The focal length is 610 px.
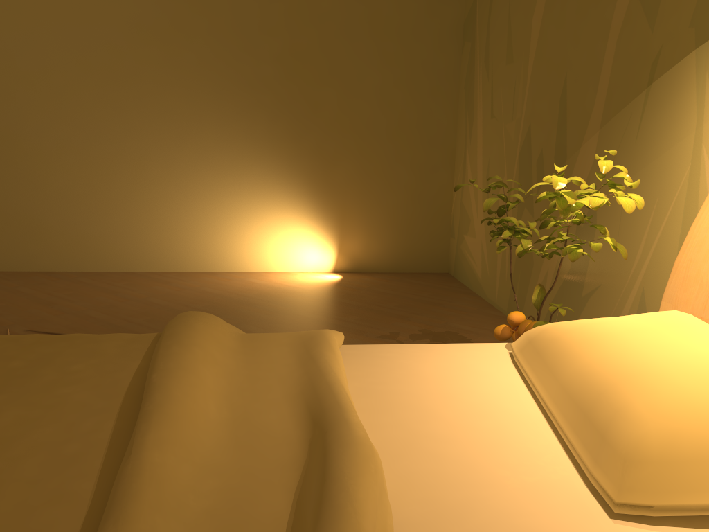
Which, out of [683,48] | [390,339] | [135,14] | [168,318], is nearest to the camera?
[683,48]

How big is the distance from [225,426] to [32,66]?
150 inches

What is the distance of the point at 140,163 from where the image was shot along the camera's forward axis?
4243 millimetres

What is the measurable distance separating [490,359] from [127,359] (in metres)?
0.92

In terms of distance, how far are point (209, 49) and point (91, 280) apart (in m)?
1.74

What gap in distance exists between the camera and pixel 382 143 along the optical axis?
4.43 m

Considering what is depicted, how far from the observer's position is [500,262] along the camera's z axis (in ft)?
11.9

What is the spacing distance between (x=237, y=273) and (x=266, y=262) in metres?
0.22

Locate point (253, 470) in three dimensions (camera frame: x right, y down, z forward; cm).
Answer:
(-16, 33, 98)

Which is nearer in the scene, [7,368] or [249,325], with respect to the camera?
[7,368]

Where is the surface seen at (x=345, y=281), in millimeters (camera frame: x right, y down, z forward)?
(-65, 109, 4279)

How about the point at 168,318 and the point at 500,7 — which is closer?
the point at 168,318

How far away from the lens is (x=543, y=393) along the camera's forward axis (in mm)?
1349

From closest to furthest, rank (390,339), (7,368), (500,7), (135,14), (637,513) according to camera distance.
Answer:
(637,513)
(7,368)
(390,339)
(500,7)
(135,14)

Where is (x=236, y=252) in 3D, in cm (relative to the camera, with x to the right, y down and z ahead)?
(-86, -10, 445)

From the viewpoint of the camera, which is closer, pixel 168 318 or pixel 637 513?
pixel 637 513

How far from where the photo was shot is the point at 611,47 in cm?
245

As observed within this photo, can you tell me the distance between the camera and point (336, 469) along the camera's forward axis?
81 cm

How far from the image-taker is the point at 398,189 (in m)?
4.52

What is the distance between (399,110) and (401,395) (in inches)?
131

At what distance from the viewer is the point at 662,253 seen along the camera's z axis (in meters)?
2.12

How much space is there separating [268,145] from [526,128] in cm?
186

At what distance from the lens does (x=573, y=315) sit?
9.02 feet
